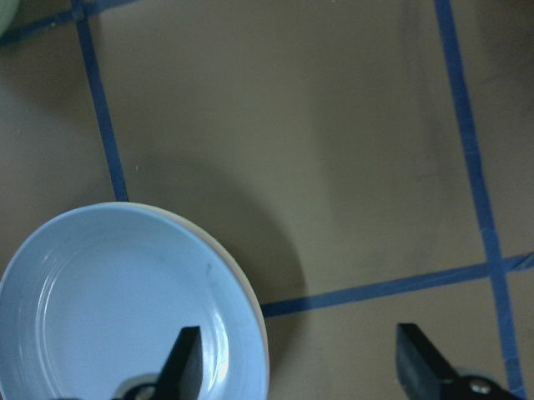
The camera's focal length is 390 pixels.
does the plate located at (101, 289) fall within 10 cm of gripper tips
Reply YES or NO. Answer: NO
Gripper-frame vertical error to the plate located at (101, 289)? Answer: down by 2.3 cm
